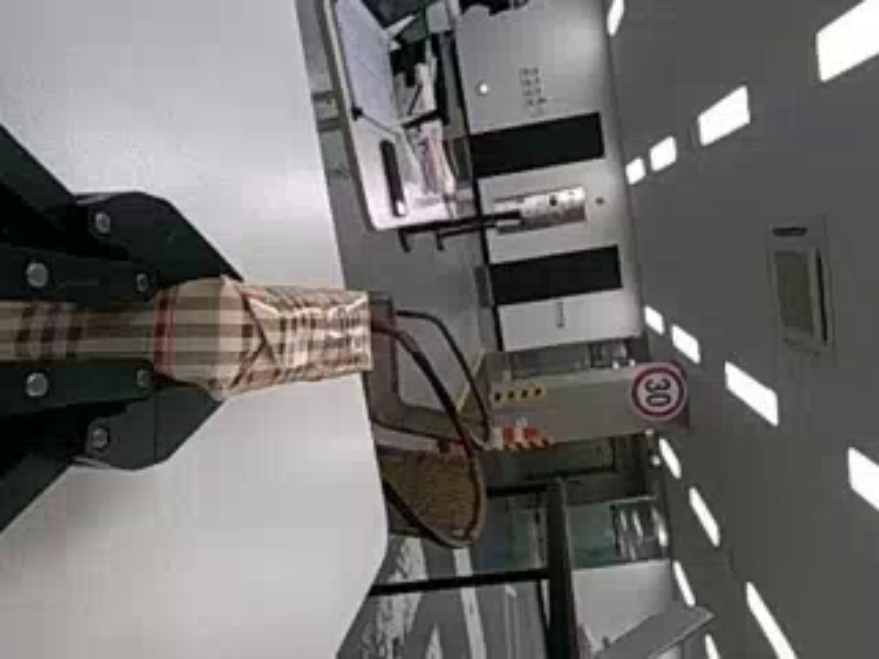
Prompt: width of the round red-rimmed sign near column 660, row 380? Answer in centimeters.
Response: 42

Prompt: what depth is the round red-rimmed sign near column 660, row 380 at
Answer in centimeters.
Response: 479

